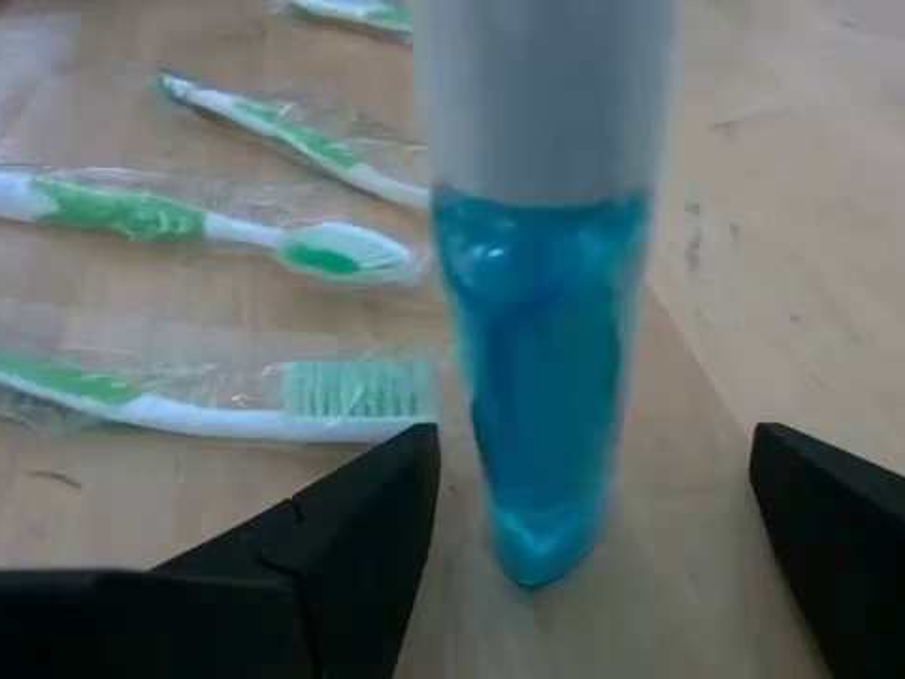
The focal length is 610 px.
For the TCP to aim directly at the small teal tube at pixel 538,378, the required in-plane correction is 0.01 metres to the left and 0.03 metres up.
